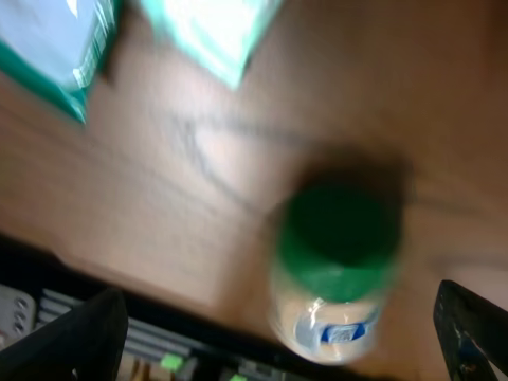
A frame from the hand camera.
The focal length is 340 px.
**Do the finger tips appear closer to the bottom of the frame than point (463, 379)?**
No

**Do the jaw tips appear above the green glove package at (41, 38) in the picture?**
No

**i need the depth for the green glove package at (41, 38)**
Approximately 14.1 centimetres

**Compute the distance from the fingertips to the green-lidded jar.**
Approximately 8.1 centimetres

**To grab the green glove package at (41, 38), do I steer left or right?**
Left

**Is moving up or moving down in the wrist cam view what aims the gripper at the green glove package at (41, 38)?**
Up

